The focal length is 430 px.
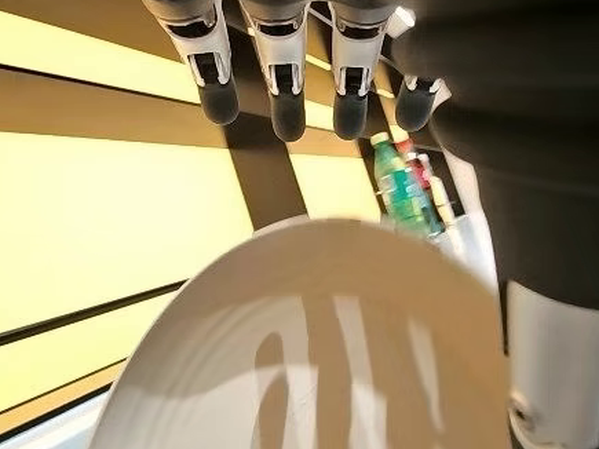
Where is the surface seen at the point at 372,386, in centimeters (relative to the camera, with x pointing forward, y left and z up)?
(14.6, -2.4, -5.4)

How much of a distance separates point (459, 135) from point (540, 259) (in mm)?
21

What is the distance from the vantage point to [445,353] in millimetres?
139

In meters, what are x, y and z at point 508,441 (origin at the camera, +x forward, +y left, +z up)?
(0.129, -0.062, -0.064)

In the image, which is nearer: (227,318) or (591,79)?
(591,79)

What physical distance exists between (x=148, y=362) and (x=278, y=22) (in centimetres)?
11.9

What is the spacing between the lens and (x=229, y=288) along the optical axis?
0.502 ft

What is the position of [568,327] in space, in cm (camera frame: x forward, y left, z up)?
(6.3, -3.9, -1.5)

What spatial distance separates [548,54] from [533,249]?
27 millimetres

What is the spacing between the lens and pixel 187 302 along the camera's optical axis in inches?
5.92

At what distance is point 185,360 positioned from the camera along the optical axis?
151mm

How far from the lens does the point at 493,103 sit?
2.18 inches

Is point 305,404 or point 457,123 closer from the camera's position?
point 457,123

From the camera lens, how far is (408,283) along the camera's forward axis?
0.466ft

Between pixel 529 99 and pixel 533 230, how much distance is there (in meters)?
0.019

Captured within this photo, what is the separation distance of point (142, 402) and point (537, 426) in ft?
0.389

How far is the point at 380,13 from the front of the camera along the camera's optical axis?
0.444 ft

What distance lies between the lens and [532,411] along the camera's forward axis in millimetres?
76

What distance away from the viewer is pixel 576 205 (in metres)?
0.054

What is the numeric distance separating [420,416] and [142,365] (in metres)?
0.093

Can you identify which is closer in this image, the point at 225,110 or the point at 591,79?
the point at 591,79
